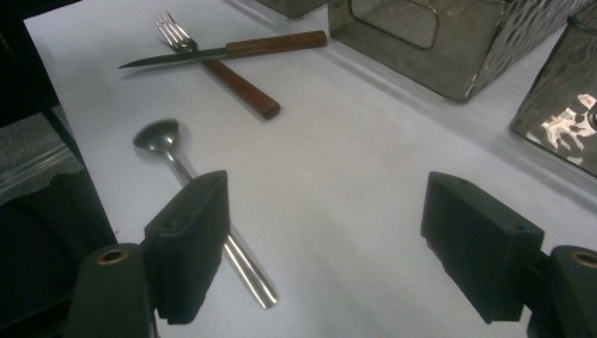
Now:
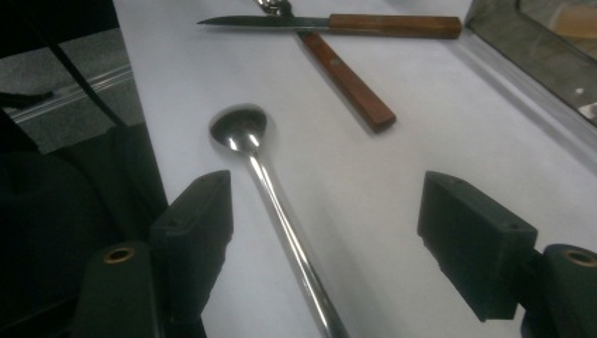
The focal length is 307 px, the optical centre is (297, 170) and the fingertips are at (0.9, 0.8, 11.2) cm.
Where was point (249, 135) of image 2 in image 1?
[165, 137]
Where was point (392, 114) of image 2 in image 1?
[275, 102]
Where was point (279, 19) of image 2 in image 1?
[186, 54]
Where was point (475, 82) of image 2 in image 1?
[339, 72]
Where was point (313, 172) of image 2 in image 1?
[219, 156]
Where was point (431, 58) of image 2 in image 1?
[307, 62]
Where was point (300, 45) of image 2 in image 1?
[205, 70]
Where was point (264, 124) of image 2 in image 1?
[176, 128]
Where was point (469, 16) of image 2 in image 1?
[330, 28]
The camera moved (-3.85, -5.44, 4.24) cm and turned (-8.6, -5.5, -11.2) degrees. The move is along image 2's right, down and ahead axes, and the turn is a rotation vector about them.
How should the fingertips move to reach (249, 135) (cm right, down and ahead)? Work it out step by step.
Same point in image 1: (165, 137)
Lens distortion: small
Without the rotation = (165, 137) rotated by (8.6, 5.5, 11.2) degrees = (208, 69)
Shift in y = 69 - 135 = -66 px
Pixels from centre = 69 - 170 = -101 px
Depth = (focal length · move down - pixels from centre · move ahead) / shift = (307 · (-5.44) - (-101) · 4.24) / (-66) = (-1670.08 - (-428.24)) / (-66) = -1241.84 / (-66) = 18.8 cm
Right of the camera = (x - centre x) · depth / focal length = (249 - 297) · 18.8 / 307 = -2.9 cm
Down from the camera = (y - centre y) · depth / focal length = (135 - 170) · 18.8 / 307 = -2.1 cm
Offset = (right, down, depth) - fingertips = (-2.9, -2.1, 18.8) - (0.9, 0.8, 11.2) = (-3.8, -2.9, 7.6) cm
Would the fingertips close on that exact spot? no
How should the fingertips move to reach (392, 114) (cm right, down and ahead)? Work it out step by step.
Same point in image 1: (275, 102)
Lens distortion: small
Without the rotation = (275, 102) rotated by (8.6, 5.5, 11.2) degrees = (323, 52)
Shift in x = 323 - 392 = -69 px
Pixels from centre = 323 - 297 = 26 px
Depth = (focal length · move right - pixels from centre · move ahead) / shift = (307 · (-3.85) - 26 · 4.24) / (-69) = (-1181.95 - 110.24) / (-69) = -1292.19 / (-69) = 18.7 cm
Right of the camera = (x - centre x) · depth / focal length = (392 - 297) · 18.7 / 307 = 5.8 cm
Down from the camera = (y - centre y) · depth / focal length = (114 - 170) · 18.7 / 307 = -3.4 cm
Offset = (right, down, depth) - fingertips = (5.8, -3.4, 18.7) - (0.9, 0.8, 11.2) = (4.9, -4.2, 7.5) cm
Would the fingertips close on that exact spot? no
